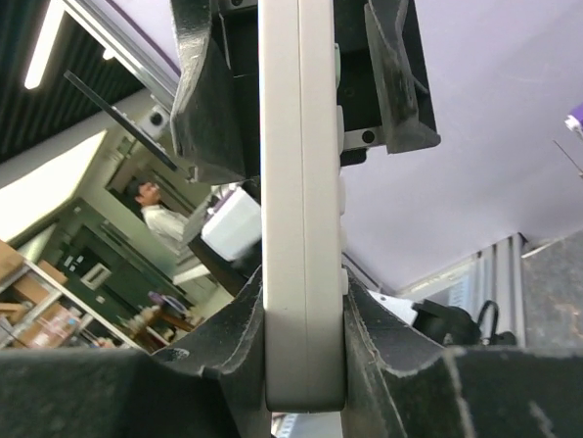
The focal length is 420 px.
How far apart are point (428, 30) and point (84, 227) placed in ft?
14.744

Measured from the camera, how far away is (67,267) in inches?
167.39

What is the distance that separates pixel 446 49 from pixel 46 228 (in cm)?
454.0

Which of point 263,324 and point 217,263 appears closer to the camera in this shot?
point 263,324

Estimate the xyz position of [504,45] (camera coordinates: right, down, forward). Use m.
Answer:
(0.280, -0.228, 0.542)

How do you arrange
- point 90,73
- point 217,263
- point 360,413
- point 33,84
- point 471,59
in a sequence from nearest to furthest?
1. point 360,413
2. point 217,263
3. point 471,59
4. point 33,84
5. point 90,73

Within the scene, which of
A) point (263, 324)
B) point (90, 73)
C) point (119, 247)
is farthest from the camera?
point (119, 247)

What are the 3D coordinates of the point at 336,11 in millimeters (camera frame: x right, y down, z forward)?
(22, -99, 200)

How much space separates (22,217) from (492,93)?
4494 mm

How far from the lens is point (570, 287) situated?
20.53 inches

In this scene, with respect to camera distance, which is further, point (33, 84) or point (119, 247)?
point (119, 247)

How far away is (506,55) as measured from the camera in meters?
0.548

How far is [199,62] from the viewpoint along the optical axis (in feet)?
0.532

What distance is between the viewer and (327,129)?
0.112 metres

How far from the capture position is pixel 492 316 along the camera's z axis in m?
0.570

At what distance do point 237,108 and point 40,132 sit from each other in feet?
15.064

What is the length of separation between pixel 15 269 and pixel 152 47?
11.557 ft

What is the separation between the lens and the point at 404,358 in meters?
0.068

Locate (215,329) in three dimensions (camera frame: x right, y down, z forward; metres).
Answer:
(-0.015, 0.023, 0.087)

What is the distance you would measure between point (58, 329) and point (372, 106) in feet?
13.162

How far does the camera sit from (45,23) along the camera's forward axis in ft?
9.882

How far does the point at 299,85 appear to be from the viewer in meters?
0.114

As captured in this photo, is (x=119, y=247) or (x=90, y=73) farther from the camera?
(x=119, y=247)
